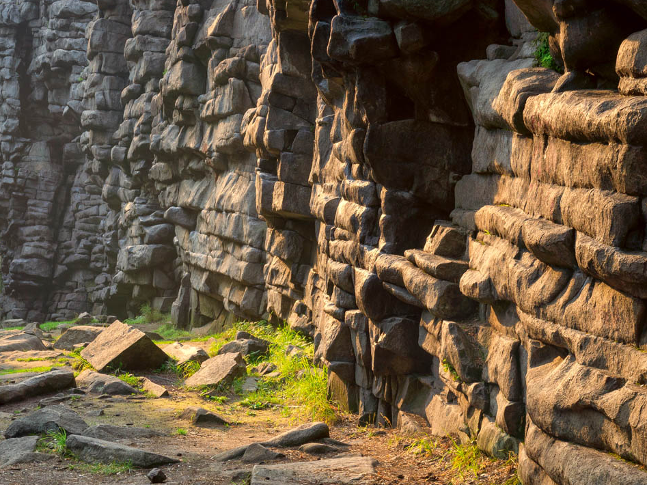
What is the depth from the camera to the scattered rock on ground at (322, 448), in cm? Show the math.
Edge pixels: (298, 448), (341, 449)
Physical size across the view ~ 37.7 cm
Apparent size = sqrt((341 - 298)**2 + (449 - 448)**2) = 43 px
Focal length ~ 730 px
Distance from the camera = focal length * physical size / apparent size = 730 * 37.7 / 43 = 640.0 cm
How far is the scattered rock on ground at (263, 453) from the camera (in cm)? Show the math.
Edge pixels: (241, 458), (285, 456)
Physical size across the view ~ 38.4 cm
Apparent size = sqrt((285 - 241)**2 + (458 - 456)**2) = 44 px
Distance from the camera = focal length * physical size / apparent size = 730 * 38.4 / 44 = 637.1 cm
